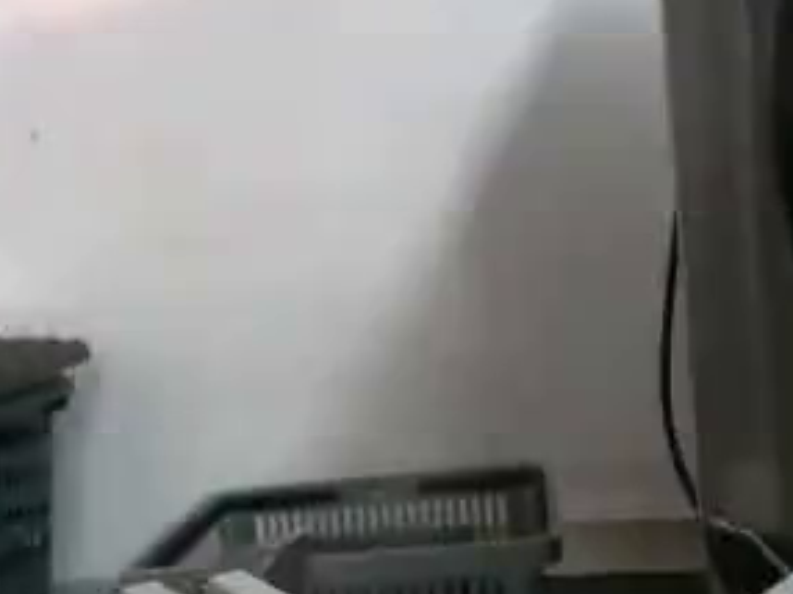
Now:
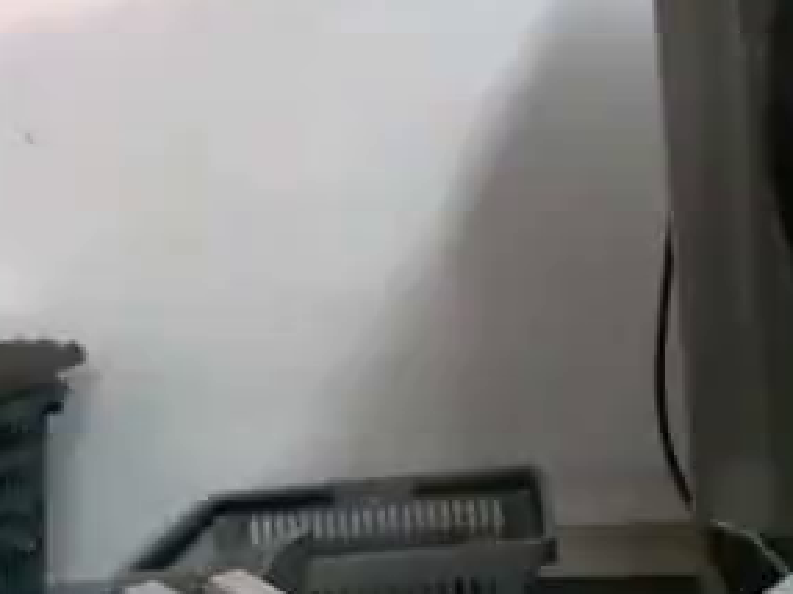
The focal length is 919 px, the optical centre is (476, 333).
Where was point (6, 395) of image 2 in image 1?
[12, 392]
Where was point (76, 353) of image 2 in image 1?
[81, 351]
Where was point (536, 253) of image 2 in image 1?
[540, 252]
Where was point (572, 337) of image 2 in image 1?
[576, 335]
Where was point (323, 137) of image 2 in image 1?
[327, 136]
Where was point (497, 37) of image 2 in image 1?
[501, 36]
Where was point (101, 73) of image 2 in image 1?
[105, 72]
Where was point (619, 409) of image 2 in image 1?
[623, 407]
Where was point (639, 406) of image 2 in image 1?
[642, 405]
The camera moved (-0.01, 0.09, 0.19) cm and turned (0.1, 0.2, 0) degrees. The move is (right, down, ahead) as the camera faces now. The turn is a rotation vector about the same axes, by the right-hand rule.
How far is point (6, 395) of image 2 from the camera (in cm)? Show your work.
Match in image 1: (12, 392)
Lens distortion: small
Corrected for the turn = (12, 392) rotated by (-0.1, -0.2, 0) degrees = (8, 394)
Shift in x = 8 - 6 = 2 px, too small to triangulate
Depth by eye ~ 133.1 cm
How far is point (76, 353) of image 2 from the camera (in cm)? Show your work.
Match in image 1: (81, 351)
Lens distortion: small
Corrected for the turn = (81, 351) rotated by (-0.1, -0.2, 0) degrees = (77, 353)
Shift in x = 77 - 76 = 1 px, too small to triangulate
Depth by eye ~ 142.9 cm
